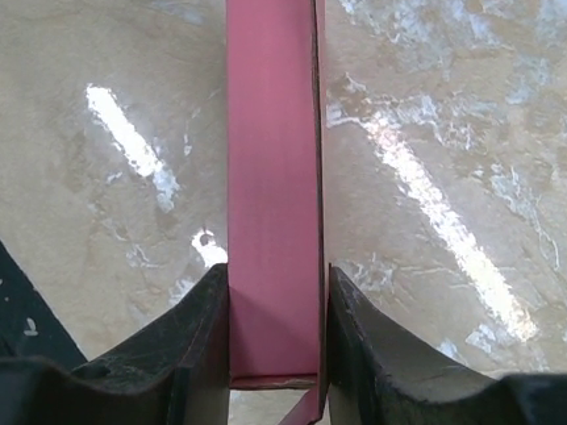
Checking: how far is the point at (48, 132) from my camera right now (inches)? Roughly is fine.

Approximately 8 inches.

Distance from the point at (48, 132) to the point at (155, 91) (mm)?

I'd say 49 millimetres.

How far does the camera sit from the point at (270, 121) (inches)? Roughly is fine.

5 inches or so.

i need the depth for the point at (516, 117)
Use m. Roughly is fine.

Depth: 0.20 metres.

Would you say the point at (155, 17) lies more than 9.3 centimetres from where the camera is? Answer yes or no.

yes

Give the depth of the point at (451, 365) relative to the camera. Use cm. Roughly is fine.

Around 8 centimetres.

